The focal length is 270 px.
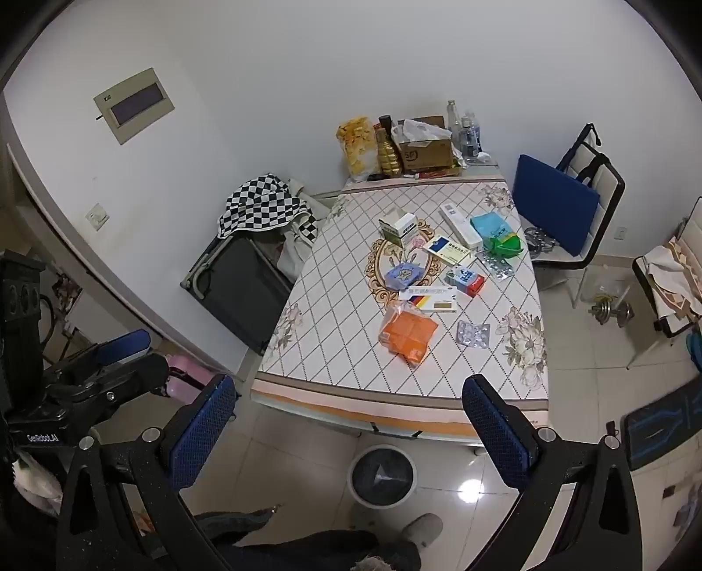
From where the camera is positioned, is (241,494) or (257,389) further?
(241,494)

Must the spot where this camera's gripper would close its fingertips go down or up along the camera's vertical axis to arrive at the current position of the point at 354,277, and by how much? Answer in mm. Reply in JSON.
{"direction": "up", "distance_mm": 96}

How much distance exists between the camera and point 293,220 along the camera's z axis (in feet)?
4.432

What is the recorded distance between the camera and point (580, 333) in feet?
3.445

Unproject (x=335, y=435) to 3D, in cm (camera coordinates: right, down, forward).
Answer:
(-5.9, 65.2, 118.5)

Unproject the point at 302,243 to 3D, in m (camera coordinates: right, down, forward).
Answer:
(-0.233, -0.284, 1.353)

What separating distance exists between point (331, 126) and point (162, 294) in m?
1.140

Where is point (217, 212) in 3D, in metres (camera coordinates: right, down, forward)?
(-0.719, -0.474, 1.316)

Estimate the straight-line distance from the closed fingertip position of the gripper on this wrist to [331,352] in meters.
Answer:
0.519

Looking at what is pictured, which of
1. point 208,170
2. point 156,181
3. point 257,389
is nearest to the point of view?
point 257,389

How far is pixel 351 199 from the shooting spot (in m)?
1.041

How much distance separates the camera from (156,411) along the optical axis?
5.260 feet

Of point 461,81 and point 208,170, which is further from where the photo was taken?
point 208,170

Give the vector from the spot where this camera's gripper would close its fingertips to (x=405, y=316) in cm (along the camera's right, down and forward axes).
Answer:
(11.7, 0.0, 42.5)

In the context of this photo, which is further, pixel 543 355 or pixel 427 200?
pixel 427 200

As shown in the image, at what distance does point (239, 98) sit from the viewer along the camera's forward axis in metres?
1.040

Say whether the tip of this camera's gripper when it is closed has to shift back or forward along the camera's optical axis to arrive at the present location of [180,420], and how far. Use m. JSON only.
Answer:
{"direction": "back", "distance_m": 0.057}

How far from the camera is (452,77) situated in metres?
0.759

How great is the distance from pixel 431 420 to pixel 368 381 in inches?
6.34

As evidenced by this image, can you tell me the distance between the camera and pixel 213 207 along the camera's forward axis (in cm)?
128.8

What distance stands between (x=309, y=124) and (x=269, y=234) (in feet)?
2.141

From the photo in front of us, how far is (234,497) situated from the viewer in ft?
3.499

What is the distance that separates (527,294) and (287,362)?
0.618 meters

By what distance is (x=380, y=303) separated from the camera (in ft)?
2.239

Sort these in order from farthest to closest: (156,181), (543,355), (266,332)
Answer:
(266,332), (156,181), (543,355)

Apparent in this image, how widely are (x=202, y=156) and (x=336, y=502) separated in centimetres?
183.4

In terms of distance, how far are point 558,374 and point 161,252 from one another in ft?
6.513
